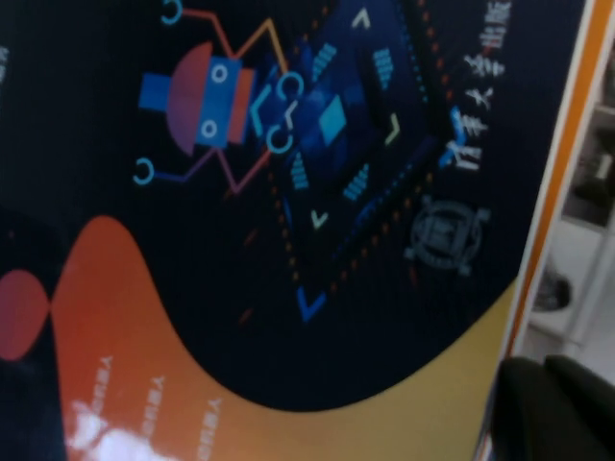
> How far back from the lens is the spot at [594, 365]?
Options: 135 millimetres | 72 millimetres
135 millimetres
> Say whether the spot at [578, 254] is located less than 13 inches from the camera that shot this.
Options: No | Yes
Yes
